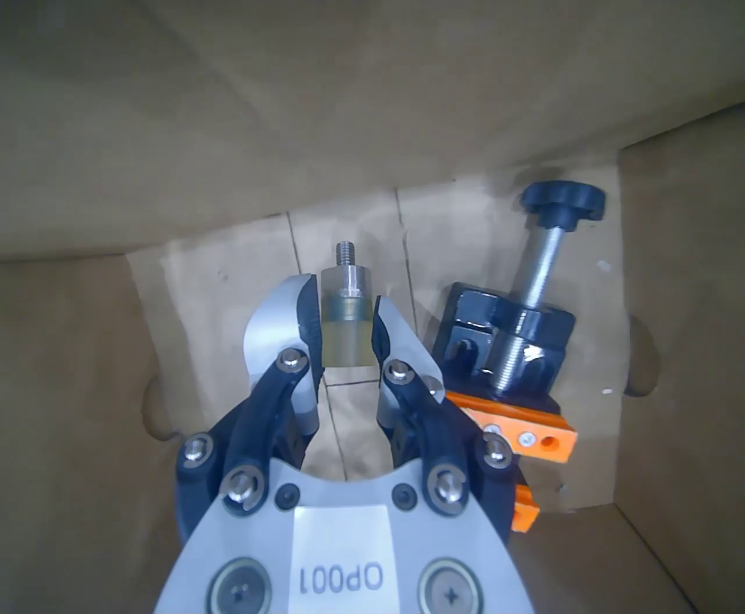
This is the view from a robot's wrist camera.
Measure longest side of the small stud-topped cylinder seen at x=346, y=314. Roughly is fine.
=> approx. 56 mm
For a 10 mm opening, is the small stud-topped cylinder seen at x=346, y=314 narrow enough?
=> no
Could you tell me how far apart the screw clamp seen at x=506, y=348 and the small stud-topped cylinder seen at x=346, y=314 really are? Roughly is fine.
=> approx. 79 mm
